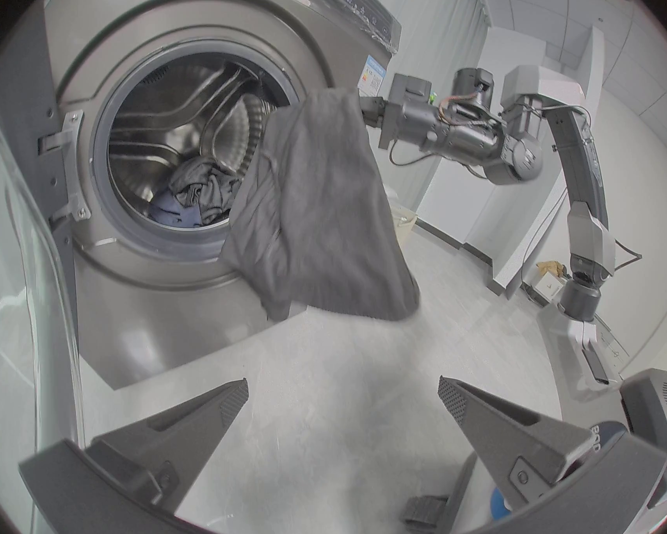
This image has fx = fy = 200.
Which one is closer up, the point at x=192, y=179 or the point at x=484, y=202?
point at x=192, y=179

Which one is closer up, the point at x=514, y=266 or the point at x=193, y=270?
point at x=193, y=270

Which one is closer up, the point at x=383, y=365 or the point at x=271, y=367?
point at x=271, y=367

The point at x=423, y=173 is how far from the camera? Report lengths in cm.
198.7

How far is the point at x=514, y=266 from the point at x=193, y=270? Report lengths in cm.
199.8

